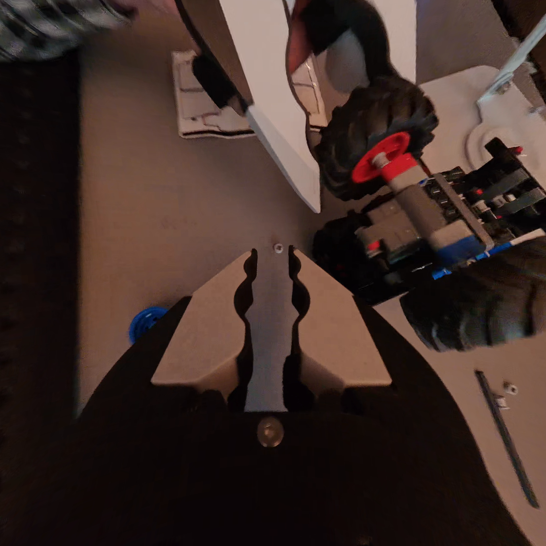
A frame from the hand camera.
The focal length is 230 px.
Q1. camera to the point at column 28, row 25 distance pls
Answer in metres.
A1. Maybe 0.170 metres.

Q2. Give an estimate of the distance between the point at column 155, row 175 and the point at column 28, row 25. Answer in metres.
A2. roughly 0.130 metres

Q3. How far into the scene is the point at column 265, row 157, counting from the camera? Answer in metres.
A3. Estimated at 0.215 metres.

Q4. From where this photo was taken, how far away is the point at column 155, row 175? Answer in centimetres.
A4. Its depth is about 19.9 centimetres.

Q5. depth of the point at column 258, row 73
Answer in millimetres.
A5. 98 millimetres, roughly.

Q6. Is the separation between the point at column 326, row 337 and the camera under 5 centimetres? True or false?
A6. False.

